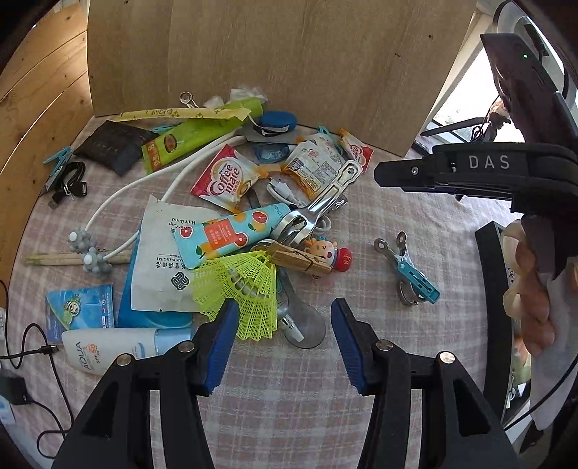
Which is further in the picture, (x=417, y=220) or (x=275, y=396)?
(x=417, y=220)

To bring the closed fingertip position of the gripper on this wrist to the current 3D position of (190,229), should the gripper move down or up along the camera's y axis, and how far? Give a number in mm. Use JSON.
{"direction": "up", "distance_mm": 47}

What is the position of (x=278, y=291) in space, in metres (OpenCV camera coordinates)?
(-0.006, 0.039, 0.185)

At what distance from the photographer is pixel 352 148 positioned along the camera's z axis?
27.8cm

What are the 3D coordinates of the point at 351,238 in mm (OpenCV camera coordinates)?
(69, -6, 226)

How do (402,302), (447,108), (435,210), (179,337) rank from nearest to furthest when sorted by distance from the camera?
(179,337) → (402,302) → (435,210) → (447,108)

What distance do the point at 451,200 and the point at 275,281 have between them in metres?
0.34

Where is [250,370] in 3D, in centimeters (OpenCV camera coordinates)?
(-2.9, 10.3, 16.0)

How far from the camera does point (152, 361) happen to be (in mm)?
69

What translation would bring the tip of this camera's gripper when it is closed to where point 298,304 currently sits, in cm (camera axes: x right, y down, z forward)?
(1.1, 1.6, 5.2)

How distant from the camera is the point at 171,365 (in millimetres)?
63

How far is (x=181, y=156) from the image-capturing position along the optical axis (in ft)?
0.74

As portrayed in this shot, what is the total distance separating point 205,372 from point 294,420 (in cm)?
13.9

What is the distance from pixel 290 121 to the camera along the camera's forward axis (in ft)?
0.81

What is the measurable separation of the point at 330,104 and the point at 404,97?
108mm

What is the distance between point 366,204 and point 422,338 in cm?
16.9

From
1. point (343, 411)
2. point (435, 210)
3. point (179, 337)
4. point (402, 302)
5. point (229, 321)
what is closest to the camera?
point (229, 321)

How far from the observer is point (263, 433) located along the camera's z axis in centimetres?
13.8

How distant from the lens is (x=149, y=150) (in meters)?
0.21

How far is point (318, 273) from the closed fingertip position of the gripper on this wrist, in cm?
5.9

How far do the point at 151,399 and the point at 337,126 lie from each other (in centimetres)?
38.6

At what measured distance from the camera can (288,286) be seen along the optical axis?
19.1 centimetres

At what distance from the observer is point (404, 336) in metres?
0.19

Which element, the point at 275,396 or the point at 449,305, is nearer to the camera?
the point at 275,396

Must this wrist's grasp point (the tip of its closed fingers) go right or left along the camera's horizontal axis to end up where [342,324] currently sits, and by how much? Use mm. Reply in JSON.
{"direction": "right", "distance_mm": 27}

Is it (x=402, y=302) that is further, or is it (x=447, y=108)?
(x=447, y=108)

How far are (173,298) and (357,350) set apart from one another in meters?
0.13
